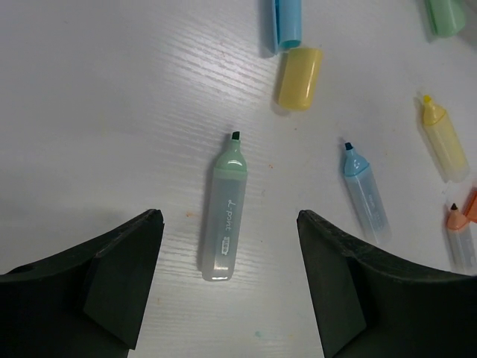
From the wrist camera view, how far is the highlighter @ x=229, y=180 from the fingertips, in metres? 0.043 metres.
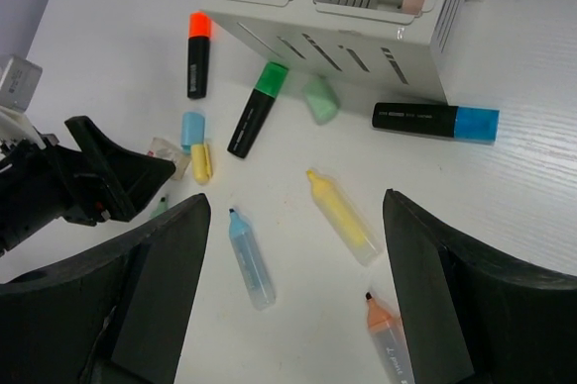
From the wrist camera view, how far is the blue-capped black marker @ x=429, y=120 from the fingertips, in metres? 0.218 metres.
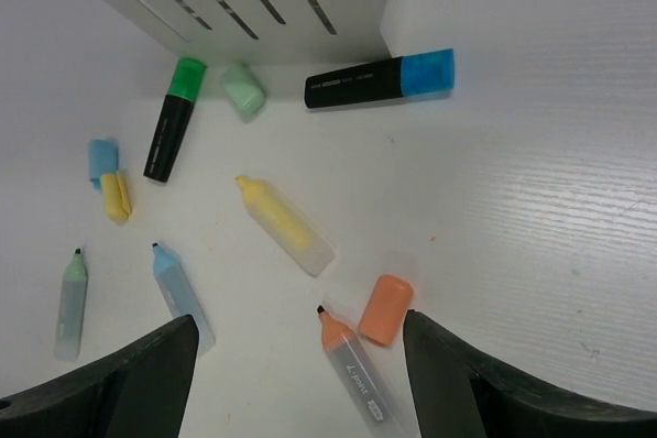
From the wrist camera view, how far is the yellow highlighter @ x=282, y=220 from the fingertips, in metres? 0.173 metres.
